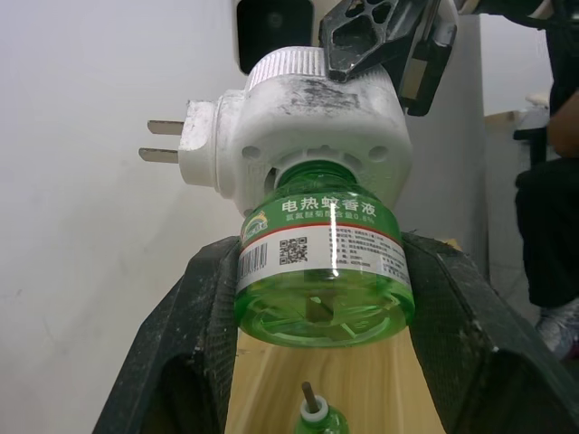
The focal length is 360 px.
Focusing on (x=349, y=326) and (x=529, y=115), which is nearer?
(x=349, y=326)

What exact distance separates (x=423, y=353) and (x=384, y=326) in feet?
0.033

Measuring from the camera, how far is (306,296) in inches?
2.85

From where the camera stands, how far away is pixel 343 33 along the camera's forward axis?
0.104m

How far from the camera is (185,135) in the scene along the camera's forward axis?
0.102m

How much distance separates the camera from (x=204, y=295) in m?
0.067

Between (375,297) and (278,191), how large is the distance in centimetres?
3.2

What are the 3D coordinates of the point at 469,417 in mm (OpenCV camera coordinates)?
(32, 36, 63)

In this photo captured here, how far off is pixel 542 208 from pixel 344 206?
3.248 ft

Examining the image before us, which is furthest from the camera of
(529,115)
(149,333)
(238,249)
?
(529,115)

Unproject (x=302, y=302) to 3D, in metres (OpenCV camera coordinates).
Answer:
(0.003, 0.018, 0.075)

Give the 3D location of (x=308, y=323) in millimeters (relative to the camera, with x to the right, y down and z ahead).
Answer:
(5, 25, 82)

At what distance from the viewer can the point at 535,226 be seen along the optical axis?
2.869 ft

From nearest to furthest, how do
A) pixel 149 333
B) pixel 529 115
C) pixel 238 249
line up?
pixel 149 333 < pixel 238 249 < pixel 529 115

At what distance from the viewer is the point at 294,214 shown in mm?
76

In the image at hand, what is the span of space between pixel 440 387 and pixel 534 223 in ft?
3.250

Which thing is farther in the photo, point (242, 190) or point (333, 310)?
point (242, 190)

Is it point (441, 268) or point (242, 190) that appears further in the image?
point (242, 190)

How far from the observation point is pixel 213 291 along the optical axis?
6.9cm

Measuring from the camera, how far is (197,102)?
0.359ft

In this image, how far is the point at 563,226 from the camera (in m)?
0.843

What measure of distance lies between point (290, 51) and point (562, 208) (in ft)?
3.189

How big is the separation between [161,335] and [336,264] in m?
0.034
